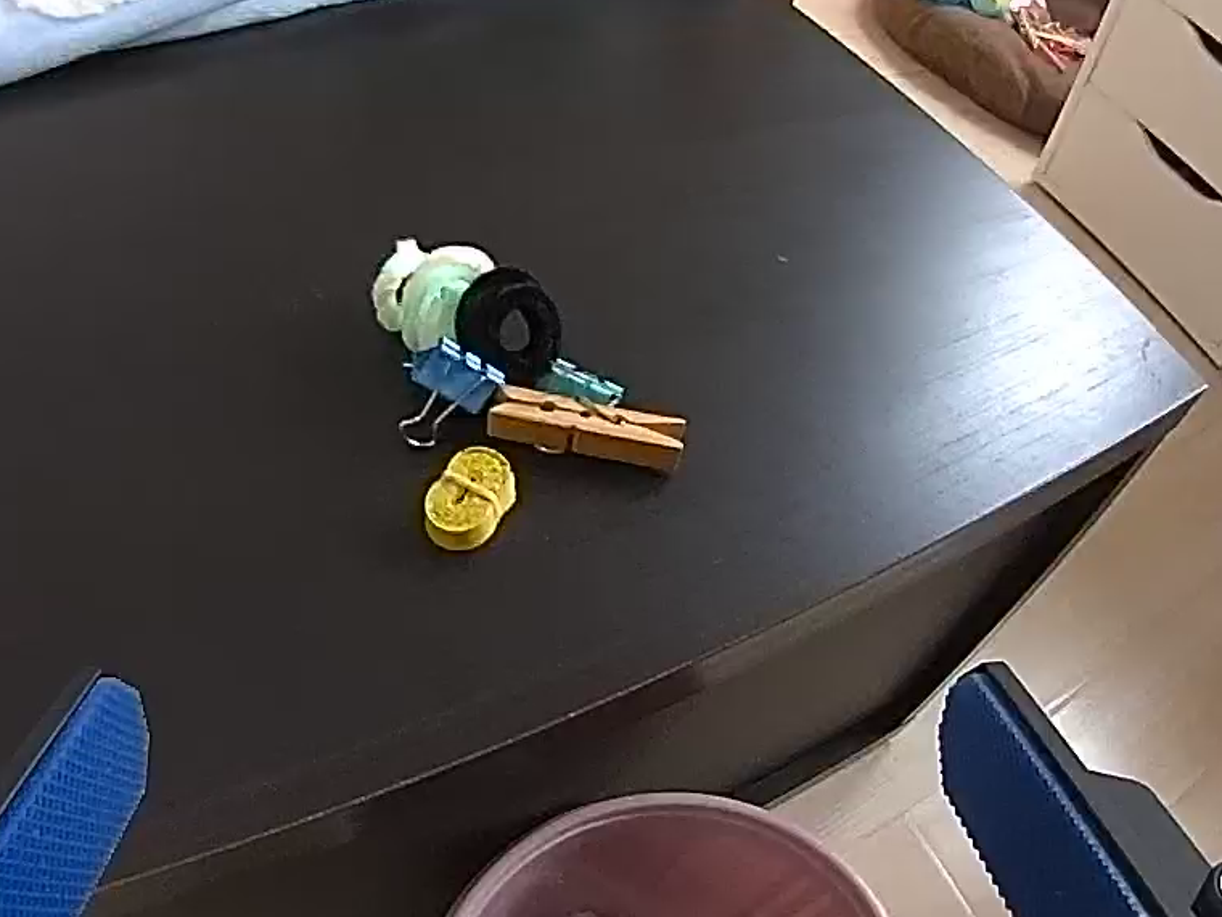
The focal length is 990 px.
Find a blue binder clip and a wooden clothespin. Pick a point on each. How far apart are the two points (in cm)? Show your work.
Blue binder clip: at (449, 388), depth ≈ 30.1 cm
Wooden clothespin: at (590, 428), depth ≈ 30.1 cm
Gap in the image plane ≈ 4.5 cm
Depth gap = 30.1 - 30.1 = 0.0 cm
Straight-line distance = sqrt(gap in the image plane^2 + depth gap^2) = sqrt(4.5^2 + 0.0^2) = 4.5 cm
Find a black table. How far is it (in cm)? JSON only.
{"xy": [148, 449], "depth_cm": 29.4}
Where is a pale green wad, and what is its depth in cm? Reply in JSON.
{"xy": [417, 283], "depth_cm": 31.1}
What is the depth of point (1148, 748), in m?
0.66
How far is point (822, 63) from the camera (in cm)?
49.9
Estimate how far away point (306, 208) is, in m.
0.38
